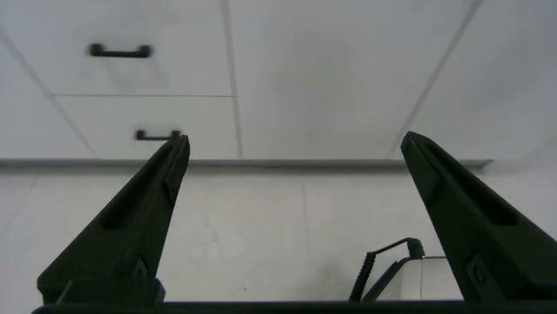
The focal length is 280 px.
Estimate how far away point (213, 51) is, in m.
0.493
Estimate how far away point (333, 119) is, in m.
0.637
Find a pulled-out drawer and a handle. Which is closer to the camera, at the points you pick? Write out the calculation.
Pulled-out drawer: pixel (126, 125), depth ≈ 64.2 cm
Handle: pixel (142, 53), depth ≈ 48.3 cm
Comparison: 48.3 < 64.2
Answer: handle
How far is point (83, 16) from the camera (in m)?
0.443
